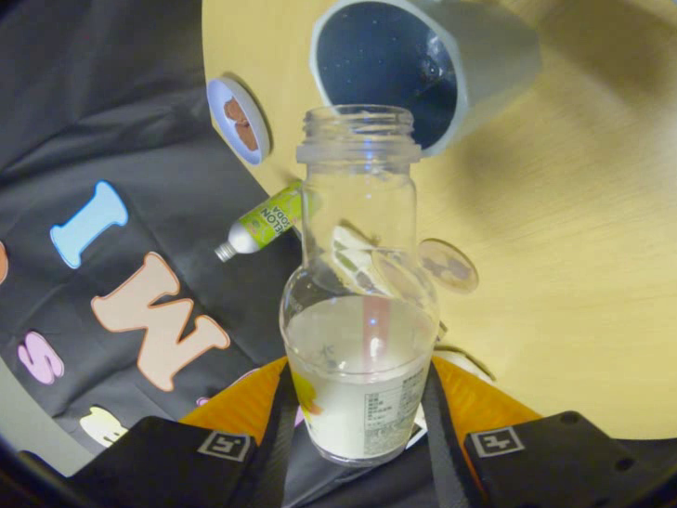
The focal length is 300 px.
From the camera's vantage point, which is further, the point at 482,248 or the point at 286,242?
the point at 286,242

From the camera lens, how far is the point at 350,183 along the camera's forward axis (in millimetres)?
88

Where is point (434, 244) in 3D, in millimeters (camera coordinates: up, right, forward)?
(13, 121, 374)

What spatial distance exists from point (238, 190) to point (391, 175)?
0.81m

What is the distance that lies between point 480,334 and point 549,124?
1.270 ft

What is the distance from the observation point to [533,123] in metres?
0.18

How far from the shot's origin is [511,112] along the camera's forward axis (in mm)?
189

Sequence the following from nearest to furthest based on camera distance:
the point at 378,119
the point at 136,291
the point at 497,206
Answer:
the point at 378,119, the point at 497,206, the point at 136,291

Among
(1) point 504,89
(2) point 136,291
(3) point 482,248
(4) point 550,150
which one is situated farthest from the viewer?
(2) point 136,291

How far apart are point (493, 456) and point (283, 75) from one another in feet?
1.52

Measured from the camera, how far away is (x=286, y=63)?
1.060 feet

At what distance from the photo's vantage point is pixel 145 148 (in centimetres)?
74.5

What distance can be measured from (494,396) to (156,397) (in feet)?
3.17

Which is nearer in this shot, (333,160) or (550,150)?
(333,160)

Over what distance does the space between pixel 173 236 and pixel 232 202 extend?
8.00 inches

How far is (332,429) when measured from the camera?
113mm

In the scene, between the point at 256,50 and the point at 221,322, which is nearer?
the point at 256,50

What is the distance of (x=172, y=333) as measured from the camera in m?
0.74

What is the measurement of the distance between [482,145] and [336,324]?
0.23m

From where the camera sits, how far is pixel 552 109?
159 mm

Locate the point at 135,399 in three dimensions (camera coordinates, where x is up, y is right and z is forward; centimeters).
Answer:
(-52.3, -64.6, 68.1)

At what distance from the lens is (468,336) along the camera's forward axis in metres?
0.47

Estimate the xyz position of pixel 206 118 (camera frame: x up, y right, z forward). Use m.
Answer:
(0.472, -0.419, 0.794)
